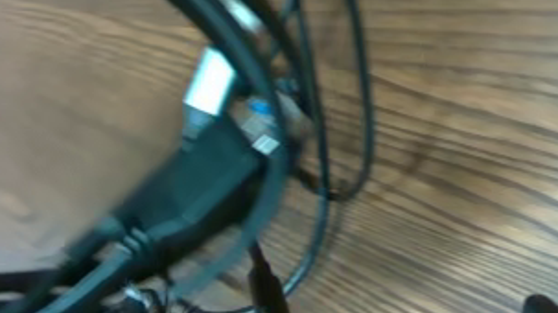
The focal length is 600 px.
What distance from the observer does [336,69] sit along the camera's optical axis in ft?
0.91

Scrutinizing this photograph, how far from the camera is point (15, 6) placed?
0.57m

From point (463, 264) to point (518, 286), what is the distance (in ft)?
0.07

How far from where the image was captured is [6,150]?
0.55 m

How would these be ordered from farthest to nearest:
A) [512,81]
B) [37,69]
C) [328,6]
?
[37,69] → [328,6] → [512,81]

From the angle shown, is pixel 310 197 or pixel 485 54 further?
pixel 310 197

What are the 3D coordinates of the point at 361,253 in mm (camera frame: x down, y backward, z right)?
(41, -259, 36)

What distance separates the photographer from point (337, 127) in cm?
27.3

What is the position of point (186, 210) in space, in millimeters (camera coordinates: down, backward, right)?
(11, -131, -19)

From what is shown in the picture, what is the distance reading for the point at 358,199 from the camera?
261 mm

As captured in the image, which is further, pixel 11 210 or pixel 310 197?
pixel 11 210

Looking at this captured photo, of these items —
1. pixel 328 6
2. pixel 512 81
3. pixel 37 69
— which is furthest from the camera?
pixel 37 69

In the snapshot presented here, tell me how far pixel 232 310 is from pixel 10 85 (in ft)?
1.17

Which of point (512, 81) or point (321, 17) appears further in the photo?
point (321, 17)

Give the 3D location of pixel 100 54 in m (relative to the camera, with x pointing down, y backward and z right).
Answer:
(-0.075, -0.444, -0.126)

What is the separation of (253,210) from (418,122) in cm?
12.3

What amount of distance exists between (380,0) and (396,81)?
0.128 feet

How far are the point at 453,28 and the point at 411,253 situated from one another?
0.302 ft

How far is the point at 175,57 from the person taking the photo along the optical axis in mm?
373

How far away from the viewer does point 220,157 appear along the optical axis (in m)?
0.13

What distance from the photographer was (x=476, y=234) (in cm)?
21.9

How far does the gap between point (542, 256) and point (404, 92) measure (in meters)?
0.09

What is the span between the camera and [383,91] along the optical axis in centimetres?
25.4
